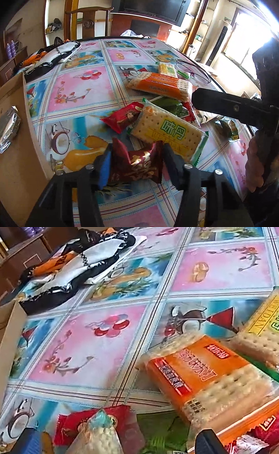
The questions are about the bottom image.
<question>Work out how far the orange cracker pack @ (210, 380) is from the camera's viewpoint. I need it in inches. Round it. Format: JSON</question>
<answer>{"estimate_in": 6}</answer>
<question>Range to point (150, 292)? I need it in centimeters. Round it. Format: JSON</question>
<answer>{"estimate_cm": 34}</answer>
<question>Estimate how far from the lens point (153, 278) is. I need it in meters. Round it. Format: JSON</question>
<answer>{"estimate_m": 0.37}</answer>
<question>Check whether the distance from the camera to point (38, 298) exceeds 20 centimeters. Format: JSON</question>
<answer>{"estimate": true}</answer>
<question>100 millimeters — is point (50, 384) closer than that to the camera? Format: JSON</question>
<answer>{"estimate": false}</answer>
